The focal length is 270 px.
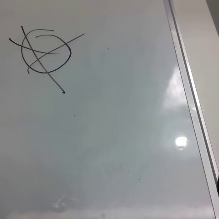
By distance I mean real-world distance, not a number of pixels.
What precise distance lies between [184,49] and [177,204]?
283 mm

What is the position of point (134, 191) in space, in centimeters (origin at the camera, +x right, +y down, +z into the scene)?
(3.3, 10.9, 36.6)

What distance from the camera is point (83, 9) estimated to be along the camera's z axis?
0.555 m

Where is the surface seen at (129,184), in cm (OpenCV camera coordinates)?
(2.7, 10.0, 37.1)

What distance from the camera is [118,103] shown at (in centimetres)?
44.1

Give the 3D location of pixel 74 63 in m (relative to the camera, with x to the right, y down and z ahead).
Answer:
(-0.061, -0.080, 0.476)

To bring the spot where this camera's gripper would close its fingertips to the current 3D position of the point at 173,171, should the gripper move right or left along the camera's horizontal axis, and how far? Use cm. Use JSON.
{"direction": "right", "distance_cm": 8.9}

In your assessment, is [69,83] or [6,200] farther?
[69,83]

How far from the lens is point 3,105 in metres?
0.422

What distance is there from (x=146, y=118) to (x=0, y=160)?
0.223 meters

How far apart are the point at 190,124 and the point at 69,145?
189 millimetres

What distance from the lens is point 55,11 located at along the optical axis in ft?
1.789

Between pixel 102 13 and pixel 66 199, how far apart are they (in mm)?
367

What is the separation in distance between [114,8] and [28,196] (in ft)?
1.310

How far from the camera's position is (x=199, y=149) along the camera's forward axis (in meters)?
0.412

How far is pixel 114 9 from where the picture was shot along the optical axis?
0.562 metres

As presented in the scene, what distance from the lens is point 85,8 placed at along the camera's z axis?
21.98 inches

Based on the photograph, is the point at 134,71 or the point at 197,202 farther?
the point at 134,71

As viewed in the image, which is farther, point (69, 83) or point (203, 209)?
point (69, 83)

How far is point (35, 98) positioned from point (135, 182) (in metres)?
0.200

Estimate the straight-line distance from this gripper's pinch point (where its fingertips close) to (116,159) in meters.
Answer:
0.272

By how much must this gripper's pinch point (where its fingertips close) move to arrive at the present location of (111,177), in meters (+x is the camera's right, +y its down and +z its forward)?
(0.003, 0.061, 0.254)

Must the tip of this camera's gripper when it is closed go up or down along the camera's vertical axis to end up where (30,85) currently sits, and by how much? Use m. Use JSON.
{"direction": "up", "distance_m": 0.071}

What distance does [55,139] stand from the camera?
0.398 metres
